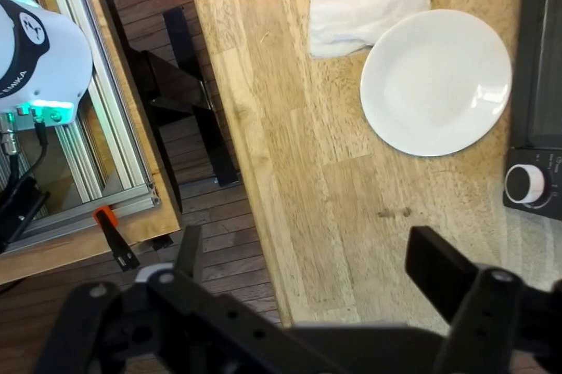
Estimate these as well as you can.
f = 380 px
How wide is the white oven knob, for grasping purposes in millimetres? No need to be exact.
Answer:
47
